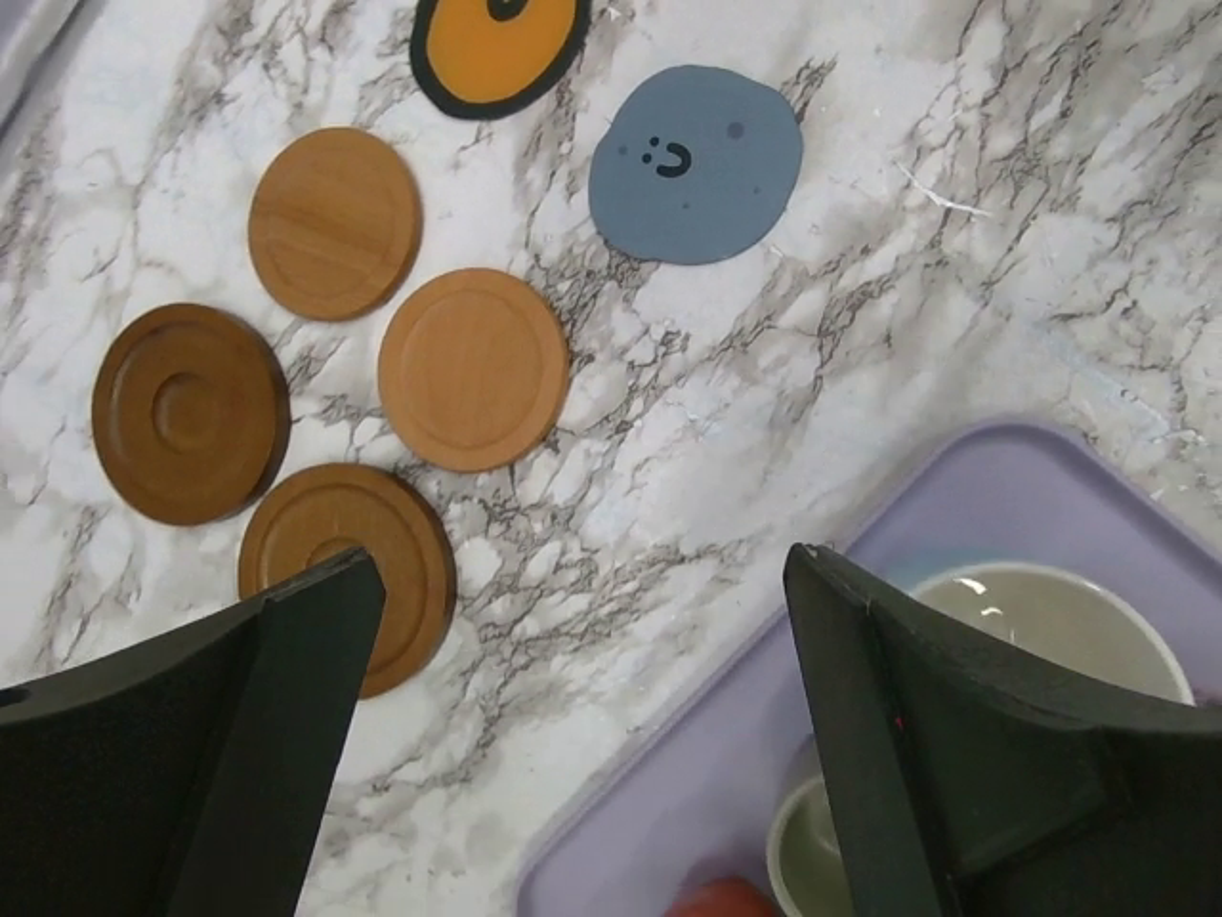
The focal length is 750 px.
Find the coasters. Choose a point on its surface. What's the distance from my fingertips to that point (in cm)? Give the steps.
Where the fingertips would meet: pixel (581, 561), depth ≈ 14.9 cm
Coasters: pixel (474, 369), depth ≈ 33.0 cm
Forward = object depth − fingertip depth = 33.0 − 14.9 = 18.1 cm
Right of the fingertips ≈ -5.6 cm
Down from the fingertips ≈ -6.2 cm
Distance = √(forward² + right² + down²) = √(18.1² + (-5.6)² + (-6.2)²) = 19.9 cm
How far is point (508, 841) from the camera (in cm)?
33.6
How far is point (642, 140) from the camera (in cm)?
31.6
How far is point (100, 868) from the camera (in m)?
0.07
